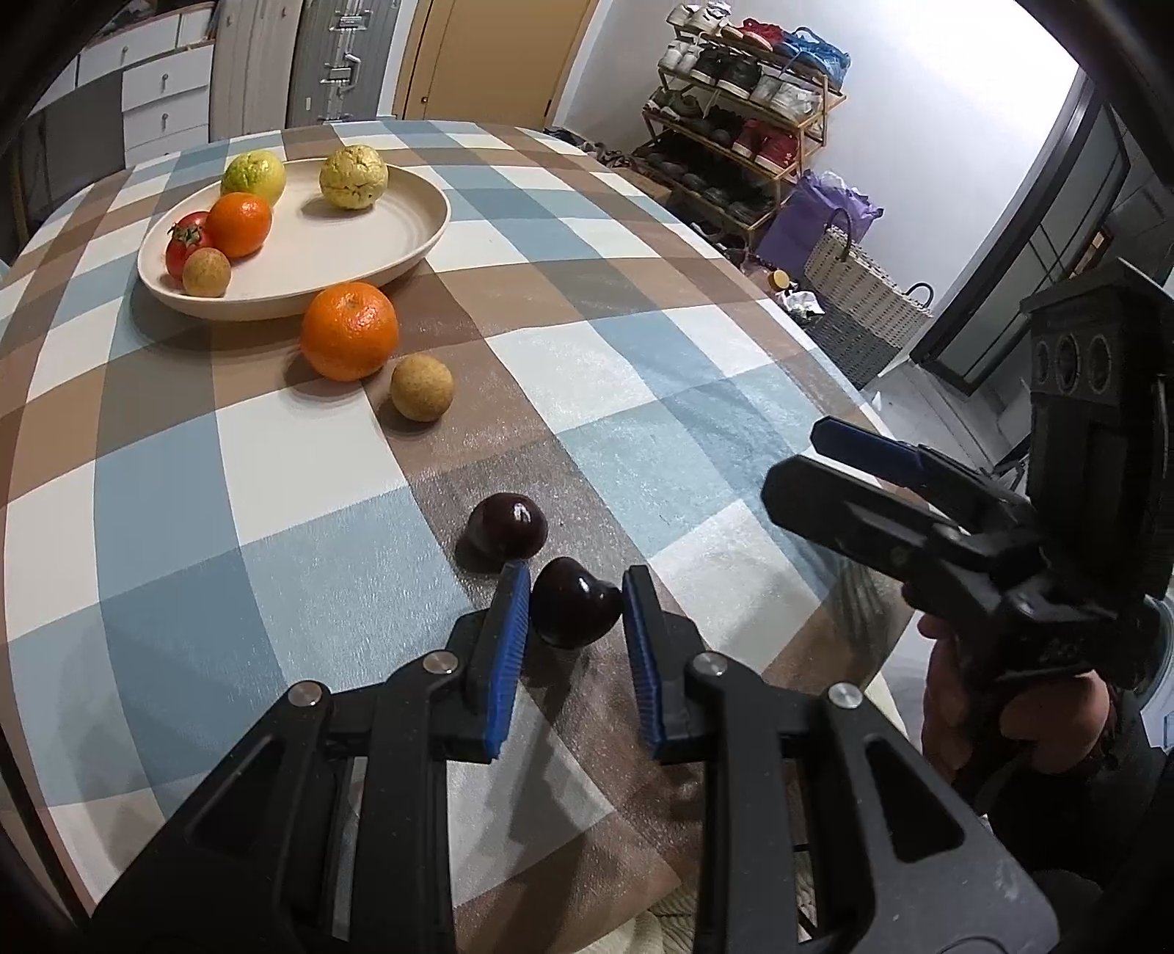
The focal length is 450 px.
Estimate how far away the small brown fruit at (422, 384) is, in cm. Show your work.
Actual span ≈ 2.5 cm
Opposite edges: (422, 354), (422, 421)
Span in the image = 421 − 354 = 67 px
Distance = focal length × actual span ÷ span in the image = 450 × 2.5 ÷ 67 = 16.8 cm
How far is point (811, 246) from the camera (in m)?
1.11
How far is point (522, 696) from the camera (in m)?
0.12
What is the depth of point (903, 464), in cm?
15.6
